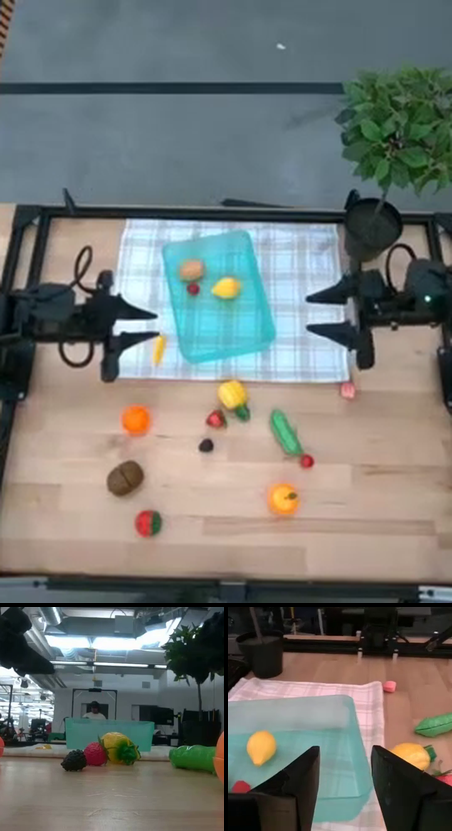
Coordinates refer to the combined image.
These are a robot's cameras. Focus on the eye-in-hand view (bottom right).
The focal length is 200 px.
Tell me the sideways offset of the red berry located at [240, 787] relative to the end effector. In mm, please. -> left by 122mm
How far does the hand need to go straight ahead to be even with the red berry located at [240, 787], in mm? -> 115mm
